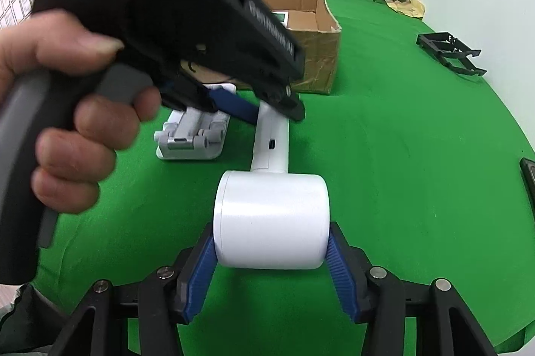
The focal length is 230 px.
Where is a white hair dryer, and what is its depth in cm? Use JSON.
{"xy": [271, 218], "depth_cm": 10.6}
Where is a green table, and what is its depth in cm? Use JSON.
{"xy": [404, 150], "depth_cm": 20.7}
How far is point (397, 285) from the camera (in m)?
0.063
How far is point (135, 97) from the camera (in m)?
0.082
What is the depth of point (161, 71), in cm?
8.9
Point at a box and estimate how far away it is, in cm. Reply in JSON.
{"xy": [320, 56], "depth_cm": 22.2}
